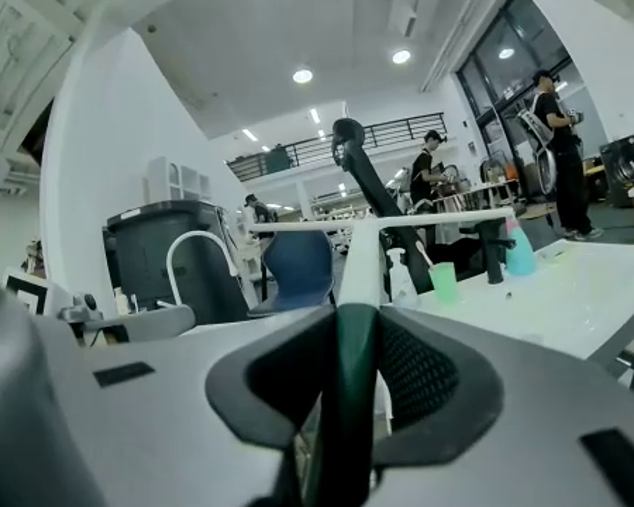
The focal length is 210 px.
1. The spot near x=358, y=272 and the surface at x=321, y=75: distance? Report lengths in centimeters. Number only.
611
2. Is the surface at x=321, y=75 at less than 300 cm from the camera? Yes or no?
No
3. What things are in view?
Gripper, bin, blue chair, bottles, green cup, table, people
4. Order the spot near x=358, y=272 and the surface at x=323, y=14 by distance to the camera: which is closest?
spot near x=358, y=272
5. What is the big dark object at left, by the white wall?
A large plastic bin
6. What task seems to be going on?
Unclear, perhaps tidying or cleaning a table
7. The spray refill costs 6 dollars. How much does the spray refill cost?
The spray refill costs 6 dollars.
8. Which of the surface at x=247, y=83 and the surface at x=295, y=124 is at the greater distance from the camera?
surface at x=295, y=124
